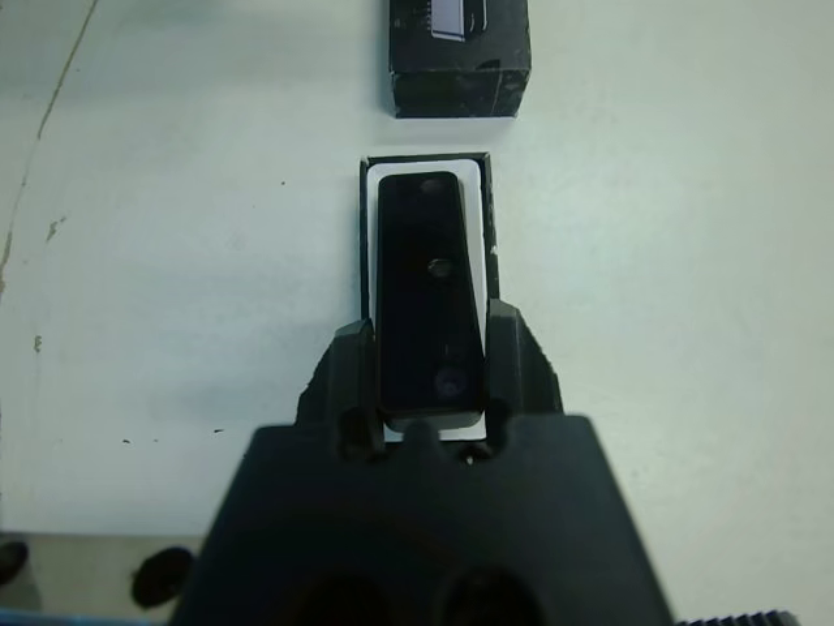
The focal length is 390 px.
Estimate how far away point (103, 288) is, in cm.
16.0
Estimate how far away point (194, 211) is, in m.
0.164
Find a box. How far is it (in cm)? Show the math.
Position in the image: (459, 52)
Edges: (390, 58), (531, 58)
Apparent size = 531 - 390 = 141 px
Actual size ≈ 5.3 cm
Depth = focal length · actual size / apparent size = 390 · 5.3 / 141 = 14.7 cm
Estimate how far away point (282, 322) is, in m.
0.158
